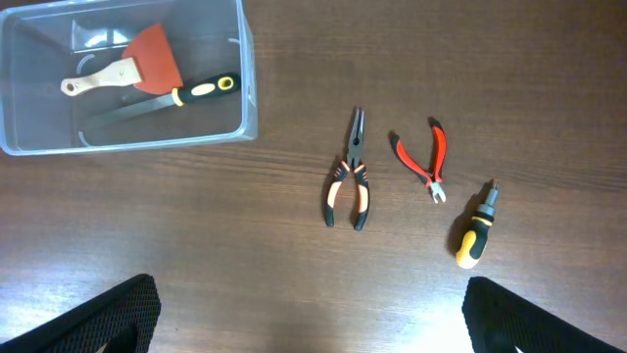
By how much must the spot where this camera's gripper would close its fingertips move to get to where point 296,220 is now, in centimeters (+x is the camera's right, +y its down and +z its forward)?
(-2.0, 2.9, 36.1)

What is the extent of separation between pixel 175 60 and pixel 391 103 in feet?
1.084

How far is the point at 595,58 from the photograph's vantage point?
432 millimetres

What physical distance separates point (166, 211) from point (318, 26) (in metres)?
0.355

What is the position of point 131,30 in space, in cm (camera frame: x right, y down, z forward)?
(-26.4, -21.4, 46.6)

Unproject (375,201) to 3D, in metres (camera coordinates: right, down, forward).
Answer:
(0.092, 0.037, 0.448)

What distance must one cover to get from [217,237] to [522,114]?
1.525 feet

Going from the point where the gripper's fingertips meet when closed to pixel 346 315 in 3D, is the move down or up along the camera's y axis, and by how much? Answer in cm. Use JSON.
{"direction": "down", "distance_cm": 16.1}

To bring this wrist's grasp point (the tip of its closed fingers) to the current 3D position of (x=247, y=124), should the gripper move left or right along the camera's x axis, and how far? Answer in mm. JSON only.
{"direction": "left", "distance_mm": 76}

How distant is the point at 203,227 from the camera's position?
46.7cm

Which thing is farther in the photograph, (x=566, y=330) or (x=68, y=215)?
(x=68, y=215)

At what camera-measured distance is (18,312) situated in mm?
486

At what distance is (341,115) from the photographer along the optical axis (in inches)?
18.01

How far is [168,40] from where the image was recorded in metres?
0.484

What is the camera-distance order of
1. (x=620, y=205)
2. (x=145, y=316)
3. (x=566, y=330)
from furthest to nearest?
(x=620, y=205) > (x=145, y=316) > (x=566, y=330)

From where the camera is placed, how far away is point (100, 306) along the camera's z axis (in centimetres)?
7.1

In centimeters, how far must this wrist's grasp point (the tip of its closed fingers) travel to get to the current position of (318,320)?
39.1

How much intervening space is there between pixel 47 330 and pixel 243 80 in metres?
0.341

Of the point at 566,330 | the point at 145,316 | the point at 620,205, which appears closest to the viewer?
the point at 566,330

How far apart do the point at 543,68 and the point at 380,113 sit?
0.762 ft

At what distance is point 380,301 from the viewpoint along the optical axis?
441 mm

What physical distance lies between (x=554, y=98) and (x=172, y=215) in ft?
1.860

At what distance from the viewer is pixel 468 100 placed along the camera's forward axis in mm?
444

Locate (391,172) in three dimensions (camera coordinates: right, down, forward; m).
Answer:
(0.114, -0.005, 0.448)

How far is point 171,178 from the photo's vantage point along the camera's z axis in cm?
47.5

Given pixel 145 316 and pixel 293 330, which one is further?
pixel 293 330

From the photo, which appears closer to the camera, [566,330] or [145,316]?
[566,330]
